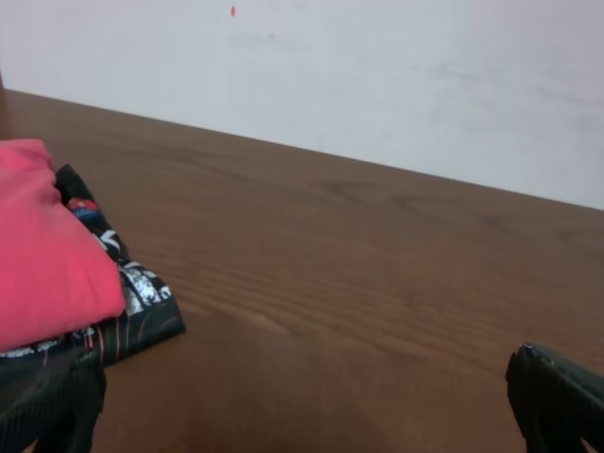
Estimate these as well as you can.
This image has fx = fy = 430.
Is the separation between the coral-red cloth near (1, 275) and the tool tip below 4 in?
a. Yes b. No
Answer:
b.
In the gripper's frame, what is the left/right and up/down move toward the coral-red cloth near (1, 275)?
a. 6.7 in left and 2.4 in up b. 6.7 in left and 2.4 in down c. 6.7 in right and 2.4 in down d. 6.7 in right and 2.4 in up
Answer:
b.
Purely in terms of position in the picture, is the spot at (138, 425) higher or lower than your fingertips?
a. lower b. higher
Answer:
a.
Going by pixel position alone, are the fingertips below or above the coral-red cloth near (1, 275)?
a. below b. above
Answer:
a.
